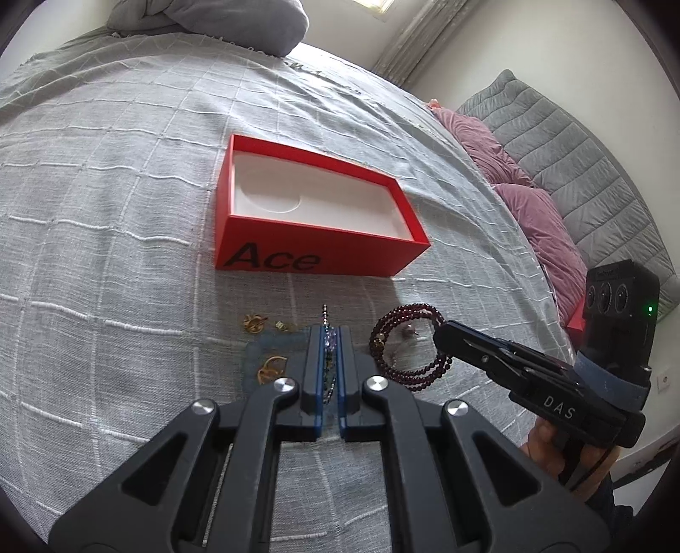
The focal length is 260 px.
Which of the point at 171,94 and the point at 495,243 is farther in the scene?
the point at 495,243

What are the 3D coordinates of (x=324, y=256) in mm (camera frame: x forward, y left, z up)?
(199, 3, 9)

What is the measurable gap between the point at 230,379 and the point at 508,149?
1625mm

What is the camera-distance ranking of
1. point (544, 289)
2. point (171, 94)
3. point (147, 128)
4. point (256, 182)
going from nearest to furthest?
1. point (256, 182)
2. point (147, 128)
3. point (171, 94)
4. point (544, 289)

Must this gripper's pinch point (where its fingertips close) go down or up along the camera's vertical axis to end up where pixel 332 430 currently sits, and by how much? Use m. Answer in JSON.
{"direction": "down", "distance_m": 0.076}

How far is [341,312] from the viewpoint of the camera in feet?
0.687

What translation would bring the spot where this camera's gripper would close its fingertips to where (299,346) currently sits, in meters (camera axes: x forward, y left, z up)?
(0.047, 0.020, -0.020)

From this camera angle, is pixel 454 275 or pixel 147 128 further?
pixel 454 275

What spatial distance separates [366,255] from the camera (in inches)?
8.45

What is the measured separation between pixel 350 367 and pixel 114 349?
5.51 inches

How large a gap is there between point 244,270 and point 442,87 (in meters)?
2.490

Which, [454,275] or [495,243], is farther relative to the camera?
[495,243]

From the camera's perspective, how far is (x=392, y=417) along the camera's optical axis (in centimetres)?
6.4

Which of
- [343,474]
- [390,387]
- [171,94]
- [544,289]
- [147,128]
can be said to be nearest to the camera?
[390,387]

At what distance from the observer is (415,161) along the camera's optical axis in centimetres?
51.0

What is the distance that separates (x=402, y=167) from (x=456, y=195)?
0.184 meters

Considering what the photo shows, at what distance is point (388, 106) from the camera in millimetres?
759

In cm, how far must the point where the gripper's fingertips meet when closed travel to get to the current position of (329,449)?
8.8

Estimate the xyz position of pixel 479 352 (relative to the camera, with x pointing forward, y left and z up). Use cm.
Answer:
(13.2, -9.0, -5.0)

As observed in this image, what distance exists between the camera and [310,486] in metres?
0.124

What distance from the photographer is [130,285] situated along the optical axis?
0.453 feet

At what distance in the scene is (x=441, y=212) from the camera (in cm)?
40.1

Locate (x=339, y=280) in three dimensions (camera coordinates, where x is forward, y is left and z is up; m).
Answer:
(0.229, -0.009, -0.011)

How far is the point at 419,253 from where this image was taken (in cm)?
23.5

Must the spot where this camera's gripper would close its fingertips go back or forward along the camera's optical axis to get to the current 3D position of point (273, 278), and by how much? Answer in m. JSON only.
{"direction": "forward", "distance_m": 0.067}

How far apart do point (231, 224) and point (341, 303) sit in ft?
0.366

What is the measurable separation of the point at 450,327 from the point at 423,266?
6.38 inches
